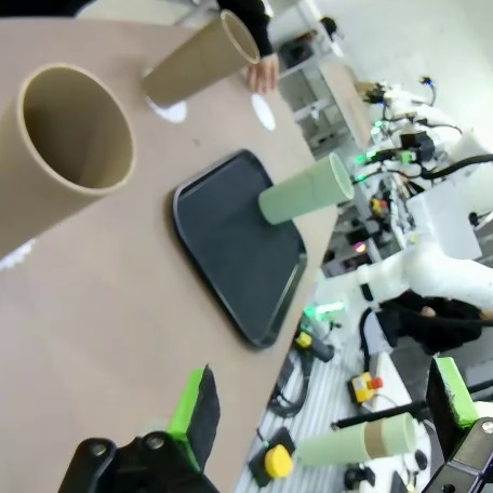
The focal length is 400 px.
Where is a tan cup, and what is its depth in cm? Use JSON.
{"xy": [60, 151], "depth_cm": 24.7}
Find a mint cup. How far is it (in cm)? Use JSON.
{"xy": [321, 185], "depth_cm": 66.4}
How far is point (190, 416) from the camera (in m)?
0.106
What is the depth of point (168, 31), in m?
0.645
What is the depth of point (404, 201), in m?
2.985
